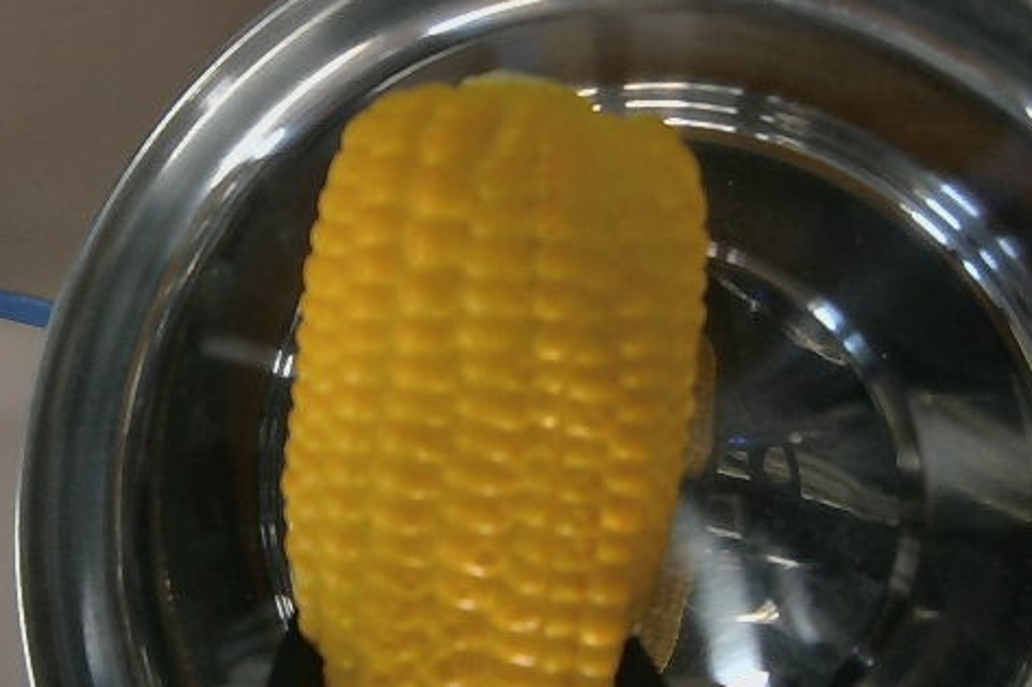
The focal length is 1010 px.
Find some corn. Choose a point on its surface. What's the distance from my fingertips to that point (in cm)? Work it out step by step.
Where the fingertips would meet: pixel (446, 638), depth ~ 16.0 cm
Corn: pixel (496, 369), depth ~ 11.9 cm
Ahead = object depth - fingertip depth = 11.9 - 16.0 = -4.1 cm
Right of the fingertips ~ 0.3 cm
Down from the fingertips ~ -4.7 cm
Distance = sqrt(ahead**2 + right**2 + down**2) = sqrt((-4.1)**2 + 0.3**2 + (-4.7)**2) = 6.2 cm
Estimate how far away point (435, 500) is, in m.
0.12
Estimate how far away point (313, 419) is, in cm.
13.0
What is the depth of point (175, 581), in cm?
23.9
